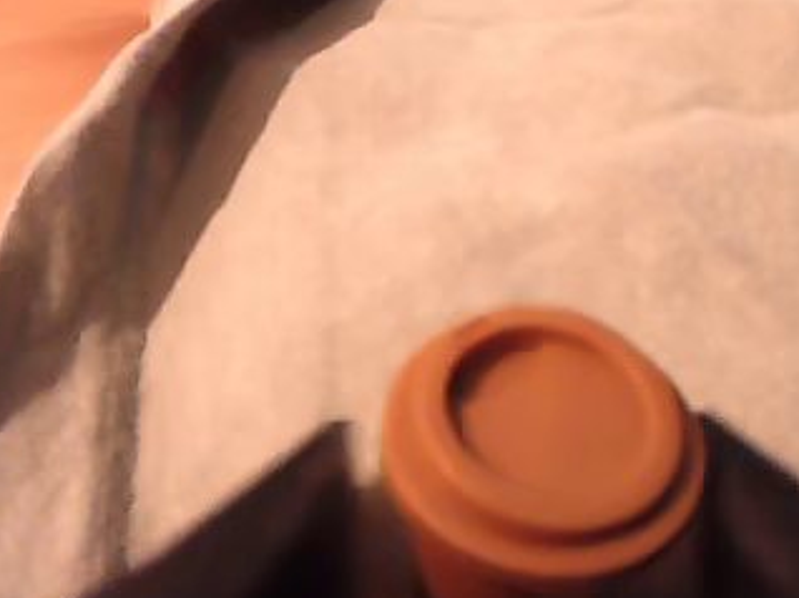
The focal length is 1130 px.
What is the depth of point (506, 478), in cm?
9.8
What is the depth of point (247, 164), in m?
0.175
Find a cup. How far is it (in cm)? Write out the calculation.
Pixel: (543, 453)
Edges: (407, 368), (627, 570)
Size in the image = √((627 − 407)² + (570 − 368)²) = 299 px
Actual size ≈ 2.7 cm
Distance = focal length × actual size / size in the image = 1130 × 2.7 / 299 = 10.2 cm
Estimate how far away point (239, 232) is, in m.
0.165
